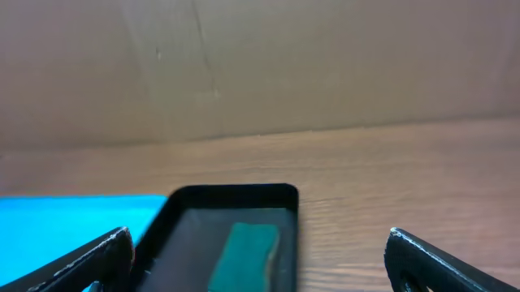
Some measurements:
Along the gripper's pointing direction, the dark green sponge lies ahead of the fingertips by 109 mm.
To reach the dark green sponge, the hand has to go left.
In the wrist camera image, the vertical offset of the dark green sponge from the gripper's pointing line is 152 mm down.
